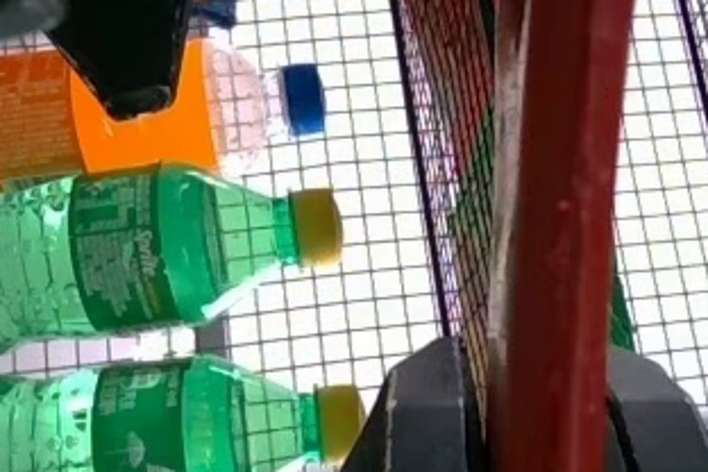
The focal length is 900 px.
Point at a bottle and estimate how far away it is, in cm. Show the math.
Position in the image: (164, 243)
Edge pixels: (94, 177), (116, 332)
Apparent span = sqrt((116 - 94)^2 + (332 - 177)^2) = 157 px
Physical span: about 5.4 cm
Depth = focal length * physical span / apparent span = 900 * 5.4 / 157 = 31.0 cm
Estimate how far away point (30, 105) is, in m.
0.32
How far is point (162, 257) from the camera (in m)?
0.30
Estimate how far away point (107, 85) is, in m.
0.10
